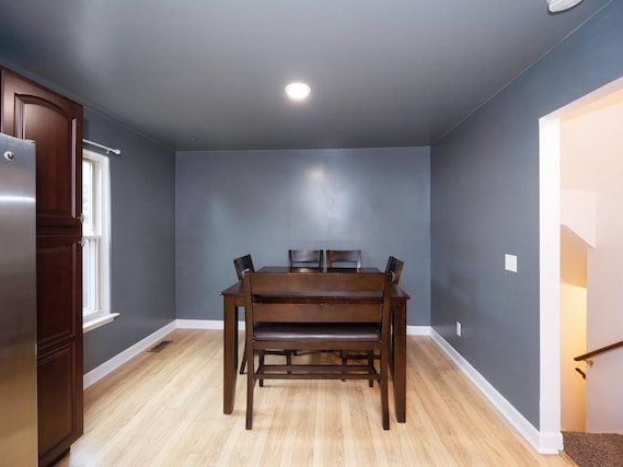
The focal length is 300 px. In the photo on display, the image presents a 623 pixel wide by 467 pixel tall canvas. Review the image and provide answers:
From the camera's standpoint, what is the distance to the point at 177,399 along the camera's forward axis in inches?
86.5

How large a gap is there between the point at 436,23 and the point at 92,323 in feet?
10.3

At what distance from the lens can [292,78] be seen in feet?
6.47

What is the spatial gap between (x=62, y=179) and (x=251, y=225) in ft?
7.73

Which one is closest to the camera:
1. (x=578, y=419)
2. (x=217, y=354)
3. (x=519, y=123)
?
(x=519, y=123)

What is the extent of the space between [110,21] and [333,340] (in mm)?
2096

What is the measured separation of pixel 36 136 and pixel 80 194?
0.37 metres

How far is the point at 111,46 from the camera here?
63.0 inches

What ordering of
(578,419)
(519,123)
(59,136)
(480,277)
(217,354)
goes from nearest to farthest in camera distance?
(59,136) → (519,123) → (480,277) → (217,354) → (578,419)

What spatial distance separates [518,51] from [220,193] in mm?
3243

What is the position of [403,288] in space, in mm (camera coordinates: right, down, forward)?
(1147, 690, 3756)

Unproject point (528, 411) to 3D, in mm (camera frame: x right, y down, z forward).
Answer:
(1328, 1098, 1866)

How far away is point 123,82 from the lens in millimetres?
2015

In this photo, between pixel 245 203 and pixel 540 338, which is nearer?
pixel 540 338

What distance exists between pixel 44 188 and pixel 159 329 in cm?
245

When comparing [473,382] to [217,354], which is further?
[217,354]

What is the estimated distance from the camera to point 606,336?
2.72 meters

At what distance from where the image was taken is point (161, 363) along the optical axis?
280 centimetres

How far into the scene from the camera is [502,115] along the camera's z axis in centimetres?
217

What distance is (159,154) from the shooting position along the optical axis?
3.48 meters

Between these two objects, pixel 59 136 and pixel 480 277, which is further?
pixel 480 277

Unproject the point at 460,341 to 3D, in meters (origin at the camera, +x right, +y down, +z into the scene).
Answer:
(1.40, 1.03, 2.84)

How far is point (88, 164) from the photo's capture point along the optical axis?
2.54 m
